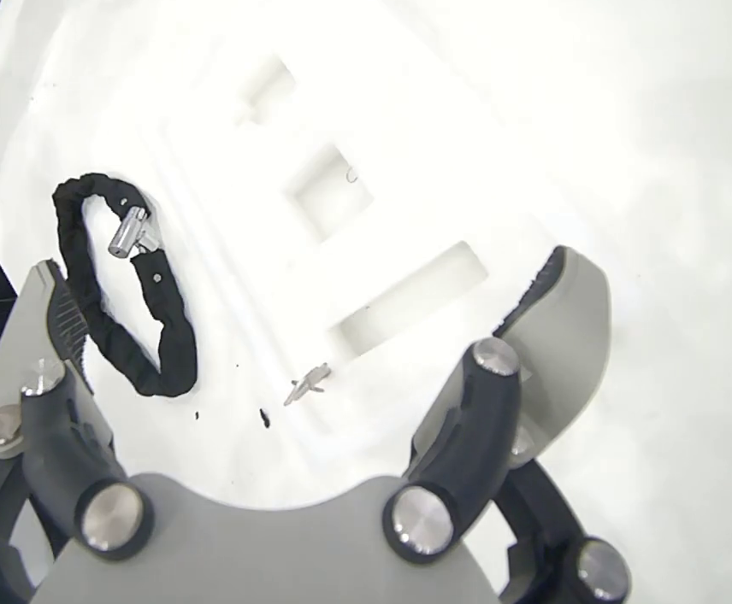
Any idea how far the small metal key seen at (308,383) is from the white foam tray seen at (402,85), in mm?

~216 millimetres

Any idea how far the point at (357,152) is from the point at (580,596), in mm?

~224 millimetres

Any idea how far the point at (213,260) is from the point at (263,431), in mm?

~146 millimetres

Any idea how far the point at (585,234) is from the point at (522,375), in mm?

~143 millimetres

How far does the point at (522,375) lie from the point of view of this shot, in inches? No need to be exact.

~4 inches

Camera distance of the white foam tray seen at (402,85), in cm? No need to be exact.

~23 centimetres

